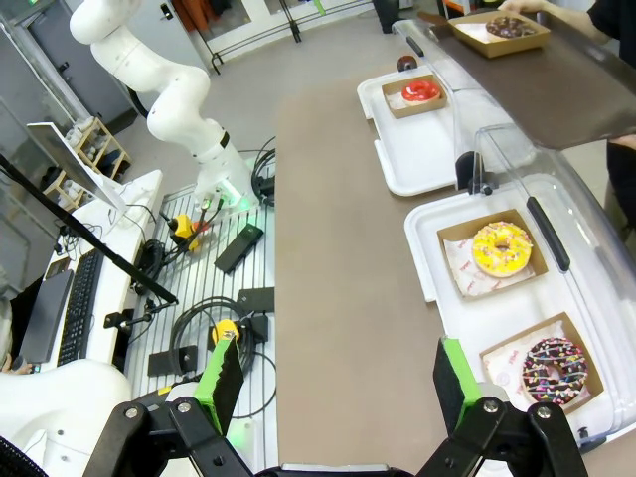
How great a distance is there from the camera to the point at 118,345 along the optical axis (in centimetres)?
86.4

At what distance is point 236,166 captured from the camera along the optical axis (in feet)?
3.303

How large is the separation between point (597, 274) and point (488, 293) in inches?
7.63

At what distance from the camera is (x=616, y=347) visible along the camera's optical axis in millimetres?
371

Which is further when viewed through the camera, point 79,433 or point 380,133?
point 380,133

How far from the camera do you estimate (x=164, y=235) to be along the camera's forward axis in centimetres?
110.2

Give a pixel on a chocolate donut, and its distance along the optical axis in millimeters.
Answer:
(509, 26), 459 millimeters

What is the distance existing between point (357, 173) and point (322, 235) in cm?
16.6

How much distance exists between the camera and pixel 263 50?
3852mm

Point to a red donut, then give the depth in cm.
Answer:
[420, 91], 78.5 cm

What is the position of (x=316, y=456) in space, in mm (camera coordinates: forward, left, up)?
(452, 3, -297)

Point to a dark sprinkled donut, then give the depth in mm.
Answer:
(555, 365), 373 mm

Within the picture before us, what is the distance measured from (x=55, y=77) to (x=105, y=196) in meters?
3.800

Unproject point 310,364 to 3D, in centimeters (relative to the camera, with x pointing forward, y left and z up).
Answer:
(54.0, 1.2, -18.2)

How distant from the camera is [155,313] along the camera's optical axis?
2.774 feet

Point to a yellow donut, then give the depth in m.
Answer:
[501,248], 0.503 m

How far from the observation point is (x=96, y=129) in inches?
118.72

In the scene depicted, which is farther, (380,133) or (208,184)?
(208,184)

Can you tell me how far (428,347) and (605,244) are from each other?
0.334 meters

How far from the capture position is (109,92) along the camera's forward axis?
12.308 feet

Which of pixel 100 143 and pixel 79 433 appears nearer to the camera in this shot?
pixel 79 433
